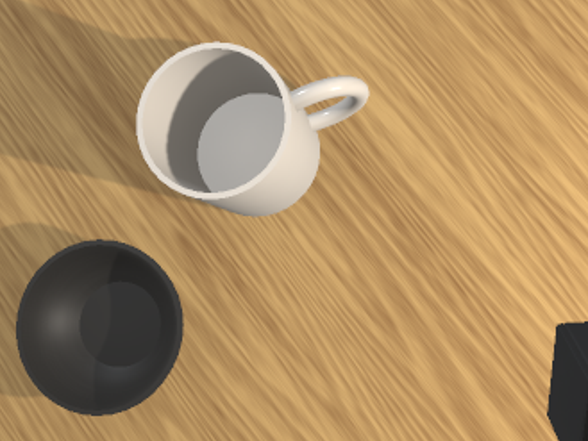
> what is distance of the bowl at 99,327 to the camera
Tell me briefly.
45 cm.
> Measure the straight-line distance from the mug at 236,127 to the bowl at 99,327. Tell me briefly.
14 cm or so.
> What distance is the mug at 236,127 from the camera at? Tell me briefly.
Looks like 44 cm.
